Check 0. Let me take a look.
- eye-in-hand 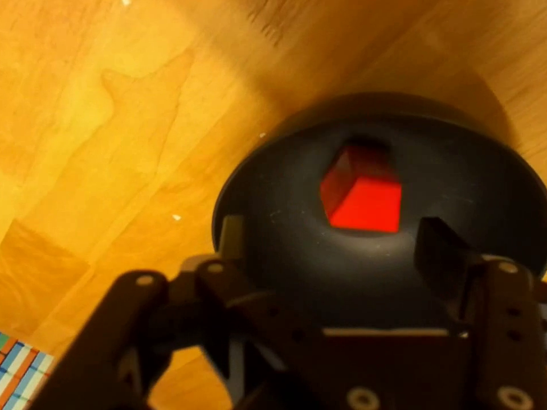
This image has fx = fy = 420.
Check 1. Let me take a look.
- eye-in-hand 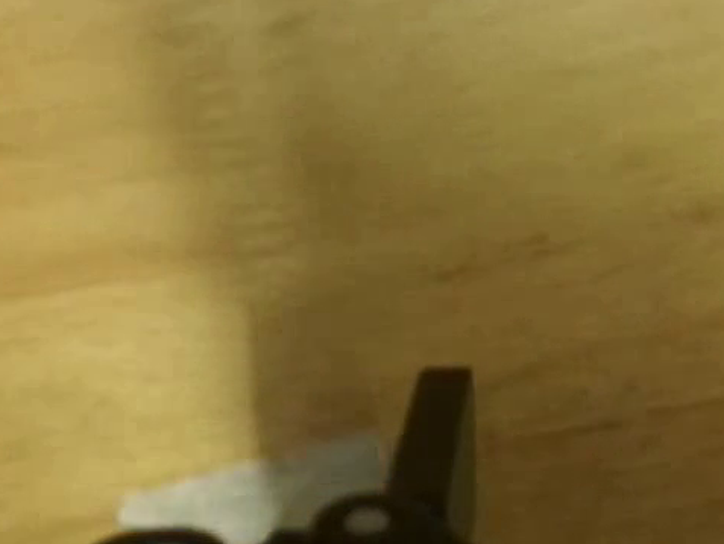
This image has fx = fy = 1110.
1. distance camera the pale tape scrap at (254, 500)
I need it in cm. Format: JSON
{"result_cm": 17.5}
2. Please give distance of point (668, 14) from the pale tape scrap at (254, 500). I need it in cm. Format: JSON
{"result_cm": 9.5}
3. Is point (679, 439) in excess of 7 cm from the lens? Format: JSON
{"result": true}
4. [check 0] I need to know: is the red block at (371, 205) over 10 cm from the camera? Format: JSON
{"result": true}
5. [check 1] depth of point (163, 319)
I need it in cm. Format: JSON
{"result_cm": 17.2}
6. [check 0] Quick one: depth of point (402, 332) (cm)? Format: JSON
{"result_cm": 9.8}
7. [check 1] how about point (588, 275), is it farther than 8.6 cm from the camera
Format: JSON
{"result": true}
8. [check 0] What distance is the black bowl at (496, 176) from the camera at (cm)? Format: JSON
{"result_cm": 21.8}
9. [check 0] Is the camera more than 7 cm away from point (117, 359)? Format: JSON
{"result": true}
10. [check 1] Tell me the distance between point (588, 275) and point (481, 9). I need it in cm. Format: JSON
{"result_cm": 4.1}
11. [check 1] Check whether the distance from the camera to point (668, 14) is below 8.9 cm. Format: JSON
{"result": false}
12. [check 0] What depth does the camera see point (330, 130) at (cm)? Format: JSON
{"result_cm": 23.8}
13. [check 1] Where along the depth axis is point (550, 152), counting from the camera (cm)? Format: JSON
{"result_cm": 16.0}
